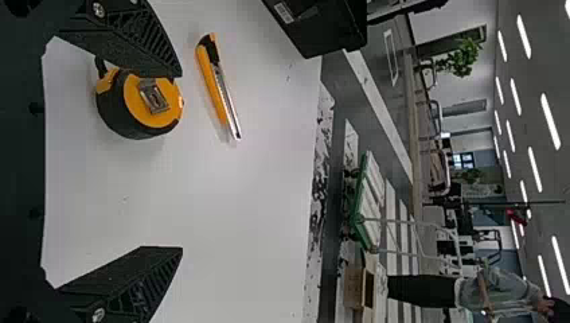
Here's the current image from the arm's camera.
**I want to know how far the knife at (219, 86) is from the camera. I need it in m. Use a full sentence.**
Relative to the camera, the knife at (219, 86) sits at a depth of 0.40 metres.

**Which has more distance from the camera: the surface at (352, 163) or the tape measure at (151, 104)? Use a full sentence.**
Comparing the surface at (352, 163) and the tape measure at (151, 104), the more distant object is the surface at (352, 163).

**Is distance camera to the surface at (494, 166) smaller than 20 metres?**
Yes.

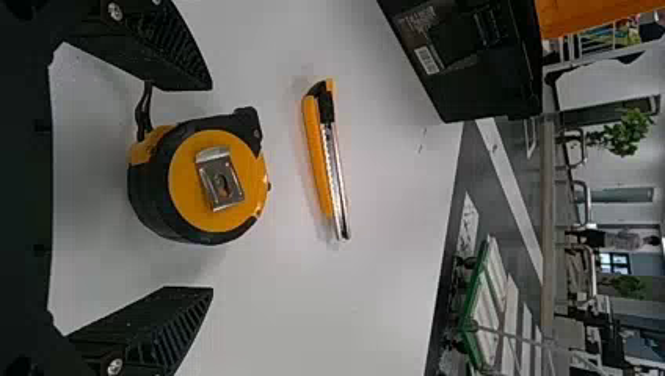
**I want to know how far the surface at (499, 24) is from the camera. I need it in m. Use a full sentence.**
Relative to the camera, the surface at (499, 24) sits at a depth of 0.40 metres.

**Which has more distance from the camera: the tape measure at (188, 188) or the surface at (311, 148)? Use a full sentence.**
Comparing the tape measure at (188, 188) and the surface at (311, 148), the more distant object is the surface at (311, 148).

**Is distance camera to the surface at (394, 35) smaller than 0.27 metres?**
No.

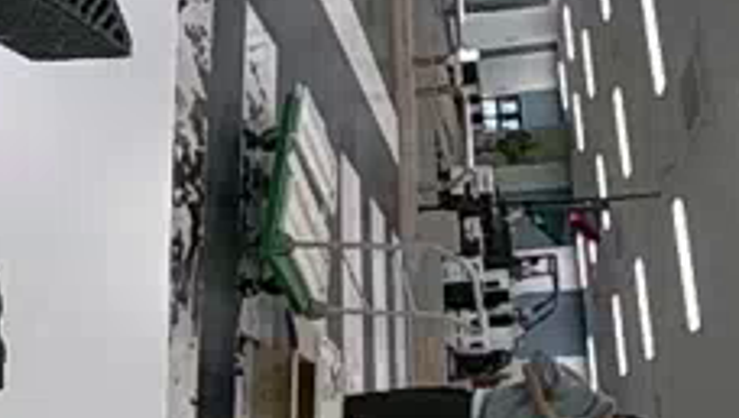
**I want to know how far the surface at (594, 260) is from the camera. I need it in m. Use a full sentence.**
Relative to the camera, the surface at (594, 260) sits at a depth of 10.58 metres.

**Which has more distance from the camera: the surface at (510, 115) or the surface at (30, 358)? Use a full sentence.**
Comparing the surface at (510, 115) and the surface at (30, 358), the more distant object is the surface at (510, 115).

**Is distance camera to the surface at (704, 341) smaller than 4 metres?**
No.

